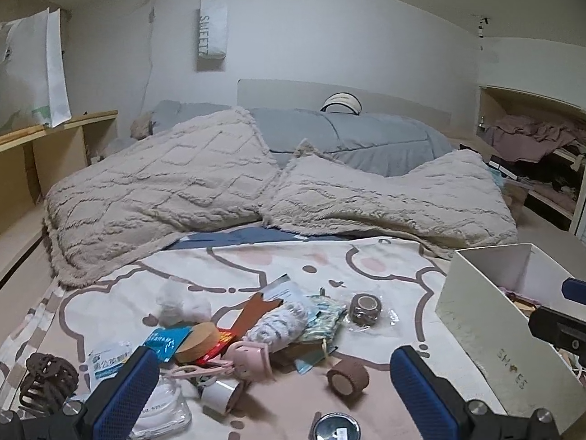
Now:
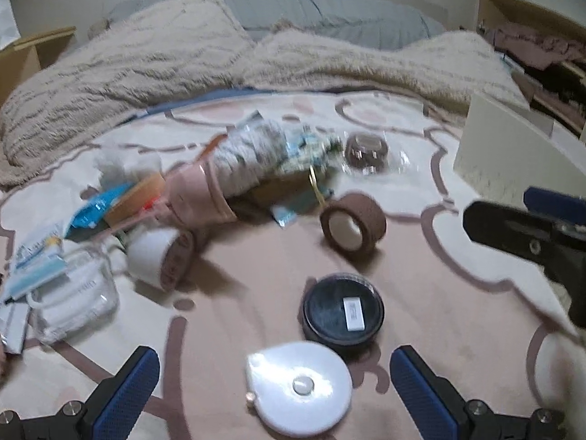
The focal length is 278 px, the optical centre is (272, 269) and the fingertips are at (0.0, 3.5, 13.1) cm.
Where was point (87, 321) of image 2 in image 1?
[170, 429]
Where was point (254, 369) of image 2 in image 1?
out of view
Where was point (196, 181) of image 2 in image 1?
[255, 359]
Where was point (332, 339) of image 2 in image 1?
out of view
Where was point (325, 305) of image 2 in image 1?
[326, 430]
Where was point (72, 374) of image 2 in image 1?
out of view
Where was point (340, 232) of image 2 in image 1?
[338, 384]
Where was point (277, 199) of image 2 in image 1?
[299, 354]
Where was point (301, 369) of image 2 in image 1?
out of view
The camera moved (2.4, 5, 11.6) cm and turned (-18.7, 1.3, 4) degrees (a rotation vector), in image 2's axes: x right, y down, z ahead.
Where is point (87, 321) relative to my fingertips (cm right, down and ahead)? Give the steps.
Match in image 1: (170, 429)
Lens distortion: too large to triangulate
Depth ≈ 15.2 cm
Right of the camera ≈ -12.2 cm
Down from the camera ≈ 3.4 cm
From the fingertips = (right, down, depth) − fingertips = (-12.2, 3.4, 15.2) − (0.0, 3.5, 13.1) = (-12.2, -0.1, 2.1) cm
Between the fingers? no
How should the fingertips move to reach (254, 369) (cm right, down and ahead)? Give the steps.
Match in image 1: out of view, so can't triangulate
Depth ≈ 13.5 cm
Right of the camera ≈ -0.9 cm
Down from the camera ≈ 5.1 cm
From the fingertips = (right, down, depth) − fingertips = (-0.9, 5.1, 13.5) − (0.0, 3.5, 13.1) = (-0.9, 1.6, 0.4) cm
Between the fingers? maybe
